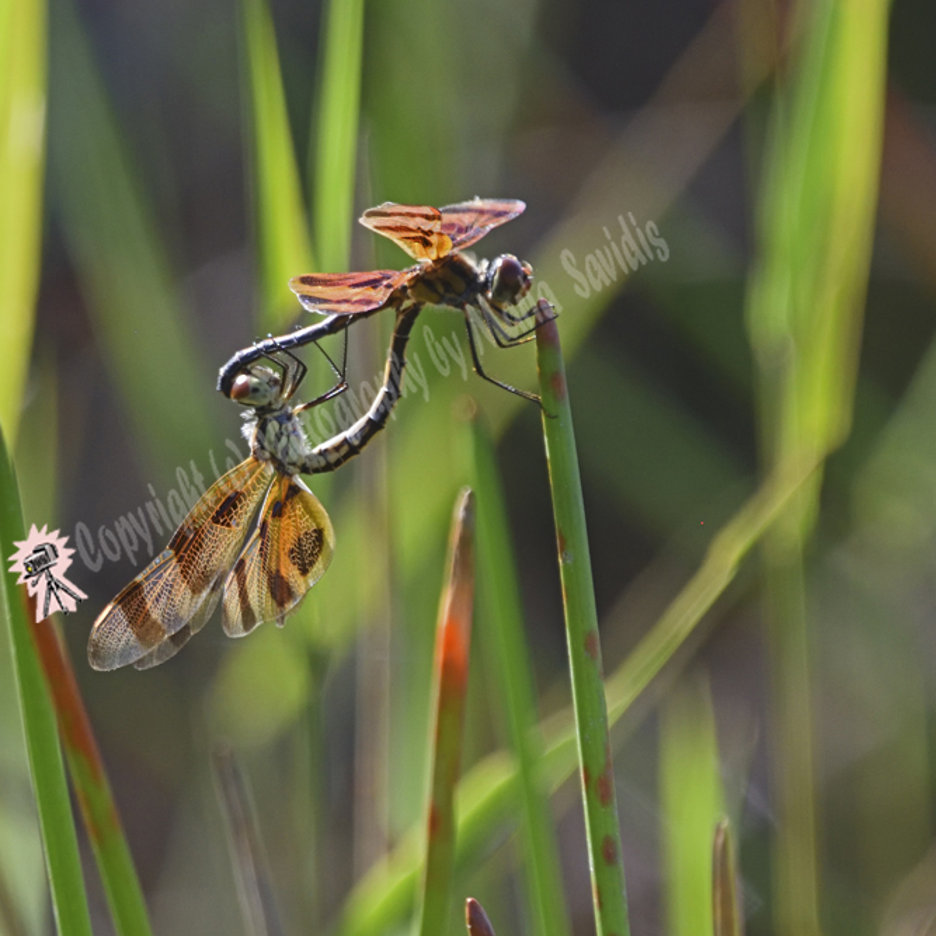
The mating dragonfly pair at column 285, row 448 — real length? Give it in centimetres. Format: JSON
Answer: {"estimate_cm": 6}
